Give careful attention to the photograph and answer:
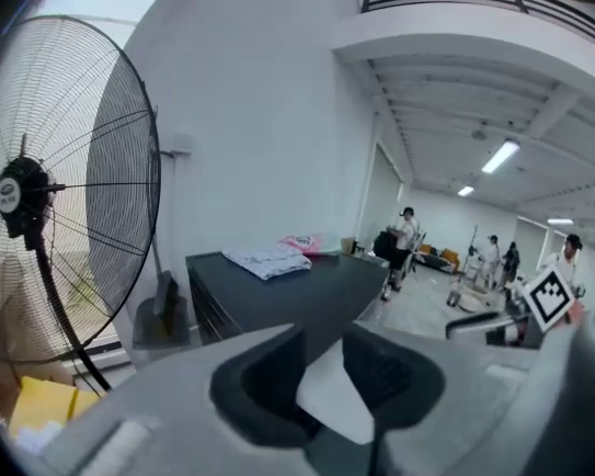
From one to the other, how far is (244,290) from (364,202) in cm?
206.3

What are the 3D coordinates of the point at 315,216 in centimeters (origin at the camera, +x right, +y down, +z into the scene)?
(14.9, -18.5, 140.3)

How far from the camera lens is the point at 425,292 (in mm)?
2751

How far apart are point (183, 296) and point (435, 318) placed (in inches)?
123.78

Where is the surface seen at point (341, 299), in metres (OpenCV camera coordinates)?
(0.108, 0.156, 0.389)

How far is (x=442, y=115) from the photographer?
1.408m

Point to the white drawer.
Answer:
(331, 399)

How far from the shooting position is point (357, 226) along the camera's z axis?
2121 millimetres

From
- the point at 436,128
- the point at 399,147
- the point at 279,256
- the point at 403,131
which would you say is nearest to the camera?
the point at 279,256

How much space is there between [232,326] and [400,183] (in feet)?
17.912

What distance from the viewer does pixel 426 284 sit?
10.212ft

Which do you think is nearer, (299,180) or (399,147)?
(299,180)

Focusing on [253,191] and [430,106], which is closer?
[253,191]

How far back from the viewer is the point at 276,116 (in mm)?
861

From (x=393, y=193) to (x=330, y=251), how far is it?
4.231 metres

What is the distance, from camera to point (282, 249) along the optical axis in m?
0.601

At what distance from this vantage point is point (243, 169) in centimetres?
83.6

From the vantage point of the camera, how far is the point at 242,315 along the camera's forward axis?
29.9 cm
